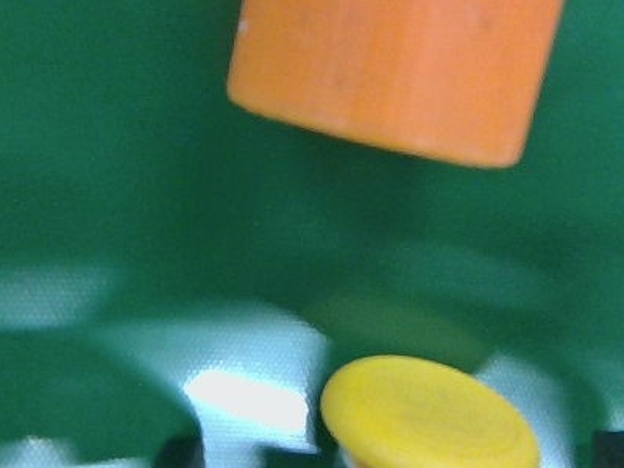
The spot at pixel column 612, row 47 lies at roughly 13.1cm from the camera.
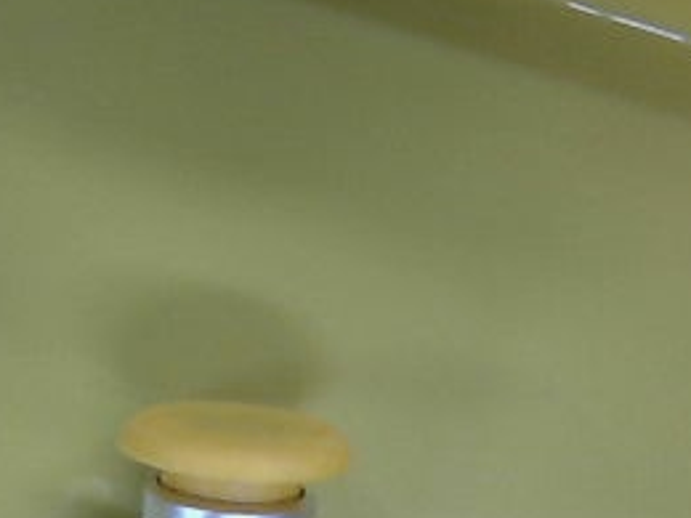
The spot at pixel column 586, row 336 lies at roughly 23.3cm from the camera.
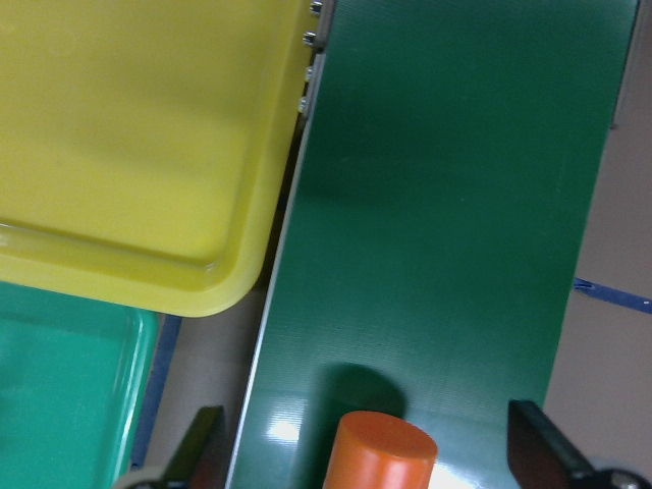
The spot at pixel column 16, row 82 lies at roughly 26.0cm from the camera.
